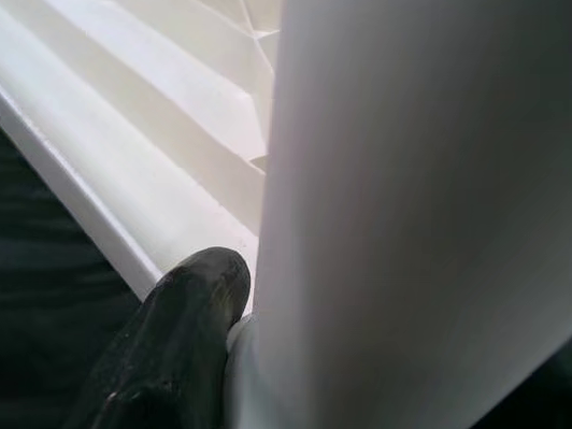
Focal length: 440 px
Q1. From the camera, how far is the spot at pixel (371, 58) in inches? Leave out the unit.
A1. 1.8

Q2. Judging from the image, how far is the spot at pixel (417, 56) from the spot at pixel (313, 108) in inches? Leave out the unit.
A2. 0.5

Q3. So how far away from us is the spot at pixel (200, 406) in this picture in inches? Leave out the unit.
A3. 2.4

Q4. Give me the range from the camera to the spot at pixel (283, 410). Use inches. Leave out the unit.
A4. 2.4

